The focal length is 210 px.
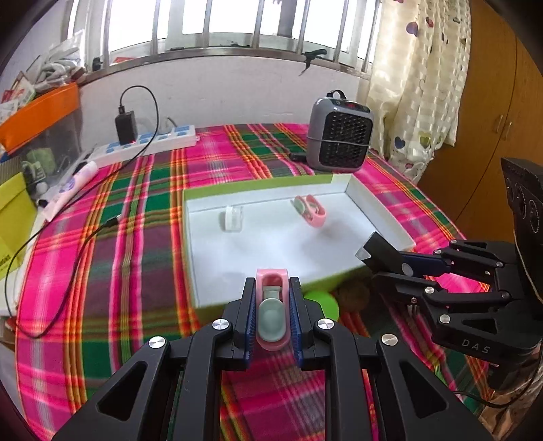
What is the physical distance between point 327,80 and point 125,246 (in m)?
0.70

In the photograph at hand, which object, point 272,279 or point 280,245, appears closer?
point 272,279

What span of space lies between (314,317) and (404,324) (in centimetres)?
15.6

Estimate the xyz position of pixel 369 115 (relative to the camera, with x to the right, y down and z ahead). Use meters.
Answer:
(0.164, -0.193, 0.283)

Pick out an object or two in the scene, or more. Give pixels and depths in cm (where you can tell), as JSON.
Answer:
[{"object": "clear roll", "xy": [231, 219]}, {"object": "pink clip", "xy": [272, 312], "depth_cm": 10.2}, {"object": "white-lined green box", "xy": [380, 217], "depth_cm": 25.3}]

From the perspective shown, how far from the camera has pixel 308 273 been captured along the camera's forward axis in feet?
0.67

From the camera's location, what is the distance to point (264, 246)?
22.3cm

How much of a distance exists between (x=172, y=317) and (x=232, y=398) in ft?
0.28

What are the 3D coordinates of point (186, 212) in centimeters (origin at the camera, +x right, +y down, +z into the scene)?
(-9.4, -2.0, 21.7)

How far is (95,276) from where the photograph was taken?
16.5 centimetres

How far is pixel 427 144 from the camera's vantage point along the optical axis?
0.64 meters

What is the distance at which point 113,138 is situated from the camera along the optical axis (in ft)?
1.39

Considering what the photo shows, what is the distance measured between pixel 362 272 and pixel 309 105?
60.2 cm

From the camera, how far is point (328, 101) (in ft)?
0.89

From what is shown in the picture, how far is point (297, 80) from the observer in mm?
512

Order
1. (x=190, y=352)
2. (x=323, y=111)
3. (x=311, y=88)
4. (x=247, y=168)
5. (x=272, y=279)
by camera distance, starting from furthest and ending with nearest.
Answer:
(x=311, y=88) > (x=247, y=168) > (x=323, y=111) > (x=272, y=279) > (x=190, y=352)

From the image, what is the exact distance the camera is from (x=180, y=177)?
0.30m

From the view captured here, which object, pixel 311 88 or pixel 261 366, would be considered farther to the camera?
pixel 311 88
